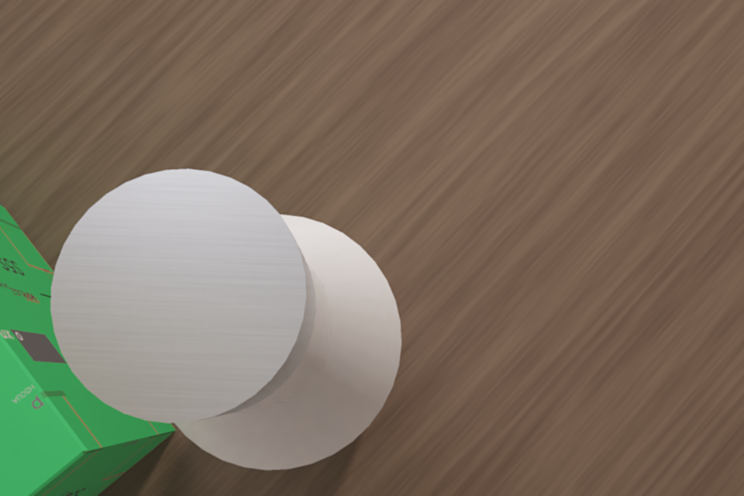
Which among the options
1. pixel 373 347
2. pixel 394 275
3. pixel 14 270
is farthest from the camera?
pixel 394 275

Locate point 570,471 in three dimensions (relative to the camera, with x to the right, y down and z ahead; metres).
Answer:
(0.080, 0.090, 0.311)

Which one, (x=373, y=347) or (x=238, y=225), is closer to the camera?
(x=238, y=225)

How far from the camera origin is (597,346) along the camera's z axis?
31.9cm

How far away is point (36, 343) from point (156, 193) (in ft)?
0.563

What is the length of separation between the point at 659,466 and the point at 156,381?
0.273 m

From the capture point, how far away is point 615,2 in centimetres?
34.6

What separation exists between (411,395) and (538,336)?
5.8 cm

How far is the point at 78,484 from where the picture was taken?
0.828 feet

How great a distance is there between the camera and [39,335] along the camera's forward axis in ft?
0.818

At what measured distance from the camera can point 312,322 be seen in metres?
0.104

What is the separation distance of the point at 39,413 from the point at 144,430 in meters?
0.063

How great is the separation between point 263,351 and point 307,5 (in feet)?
0.930

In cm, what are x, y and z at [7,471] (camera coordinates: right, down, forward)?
(-10.1, 6.2, 21.3)

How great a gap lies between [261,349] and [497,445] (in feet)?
0.792

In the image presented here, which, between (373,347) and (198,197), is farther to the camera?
(373,347)

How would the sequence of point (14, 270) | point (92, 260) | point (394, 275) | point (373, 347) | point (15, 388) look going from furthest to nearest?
point (394, 275), point (14, 270), point (15, 388), point (373, 347), point (92, 260)

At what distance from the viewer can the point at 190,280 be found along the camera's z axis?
91 mm

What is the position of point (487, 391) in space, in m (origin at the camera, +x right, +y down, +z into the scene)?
(0.047, 0.059, 0.316)

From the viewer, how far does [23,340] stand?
23.3 cm

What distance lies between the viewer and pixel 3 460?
0.213 metres

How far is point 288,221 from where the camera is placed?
0.584 ft
